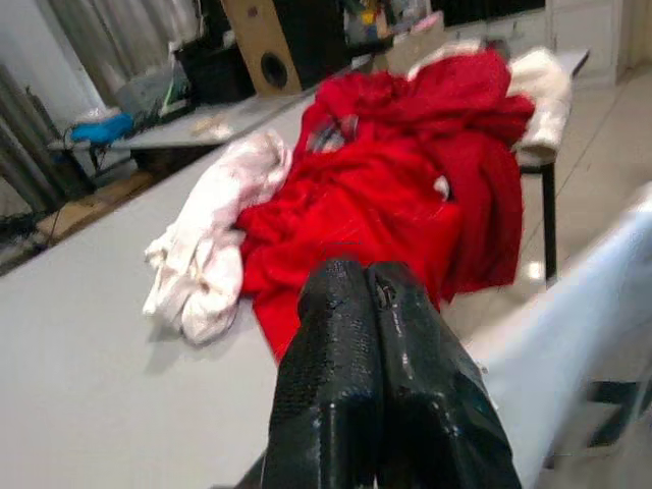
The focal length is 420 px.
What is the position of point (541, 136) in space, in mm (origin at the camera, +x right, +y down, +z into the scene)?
(276, -142, 533)

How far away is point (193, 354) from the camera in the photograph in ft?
1.335

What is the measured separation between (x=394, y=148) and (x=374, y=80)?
18.0 cm

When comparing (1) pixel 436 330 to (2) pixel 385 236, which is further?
(2) pixel 385 236

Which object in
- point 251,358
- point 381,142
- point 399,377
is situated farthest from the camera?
point 381,142

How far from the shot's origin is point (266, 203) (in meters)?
0.572

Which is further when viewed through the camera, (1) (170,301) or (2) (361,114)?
(2) (361,114)

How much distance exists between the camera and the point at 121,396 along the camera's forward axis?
1.272ft

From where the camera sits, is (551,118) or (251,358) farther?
(551,118)

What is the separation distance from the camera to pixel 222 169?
0.589 metres

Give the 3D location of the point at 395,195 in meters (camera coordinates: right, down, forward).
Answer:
(0.072, -0.054, 0.448)

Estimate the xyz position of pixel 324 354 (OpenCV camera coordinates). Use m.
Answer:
(-0.001, 0.017, 0.063)

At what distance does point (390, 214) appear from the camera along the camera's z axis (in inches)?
17.00

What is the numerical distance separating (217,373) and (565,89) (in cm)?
63.4

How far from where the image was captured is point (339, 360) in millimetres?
61

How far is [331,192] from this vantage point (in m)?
0.491

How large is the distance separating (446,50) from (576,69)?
0.810 feet

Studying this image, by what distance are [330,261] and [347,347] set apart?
31mm

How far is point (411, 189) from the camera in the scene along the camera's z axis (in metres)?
0.463

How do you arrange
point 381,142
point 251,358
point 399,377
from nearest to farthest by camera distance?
point 399,377 → point 251,358 → point 381,142

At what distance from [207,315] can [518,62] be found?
80.2 cm

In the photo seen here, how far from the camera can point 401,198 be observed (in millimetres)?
445
